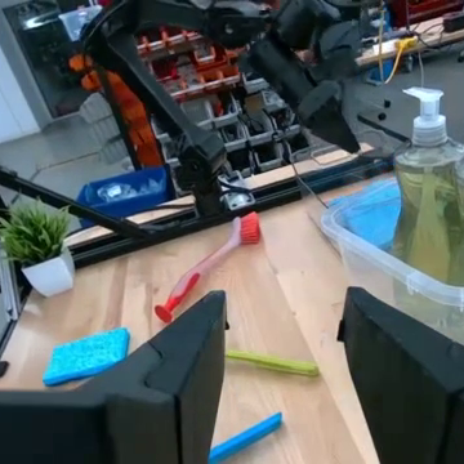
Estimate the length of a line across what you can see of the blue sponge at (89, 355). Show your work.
True span ≈ 10.9 cm
Opposite edges: (45, 370), (127, 344)
Span in the image = √((127 − 45)² + (370 − 344)²) = 86 px
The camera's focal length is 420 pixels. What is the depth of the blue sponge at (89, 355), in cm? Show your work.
Depth = focal length × true span / span in the image = 420 × 10.9 / 86 = 53.2 cm
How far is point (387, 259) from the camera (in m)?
0.341
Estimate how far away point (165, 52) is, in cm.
219.0
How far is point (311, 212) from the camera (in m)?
0.743
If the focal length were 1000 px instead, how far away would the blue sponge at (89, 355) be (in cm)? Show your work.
Depth = focal length × true span / span in the image = 1000 × 10.9 / 86 = 126.7 cm
